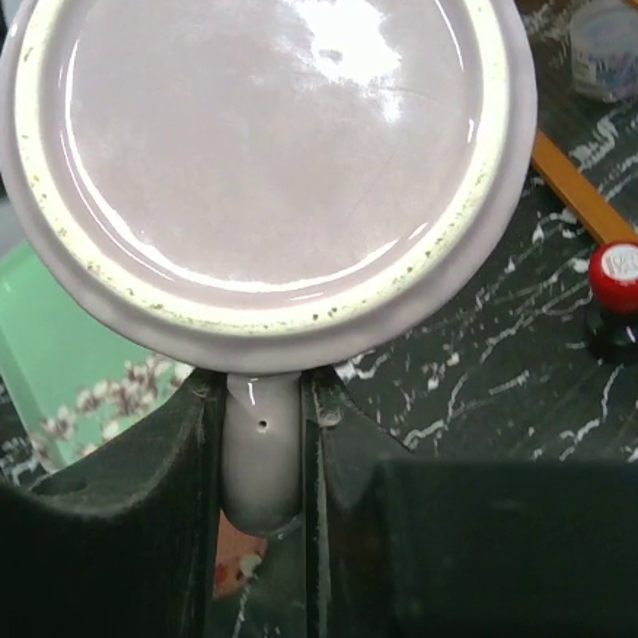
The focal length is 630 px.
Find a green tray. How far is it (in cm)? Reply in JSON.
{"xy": [89, 382], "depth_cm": 52.3}
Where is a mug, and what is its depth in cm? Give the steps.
Position in the image: (264, 102)
Edge pixels: (28, 236), (498, 236)
Size in the image = 498 - 28 = 470 px
Real size ~ 8.3 cm
Depth = focal length * real size / size in the image = 630 * 8.3 / 470 = 11.1 cm
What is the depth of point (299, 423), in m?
0.099
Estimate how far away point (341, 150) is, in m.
0.109
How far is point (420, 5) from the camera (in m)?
0.111
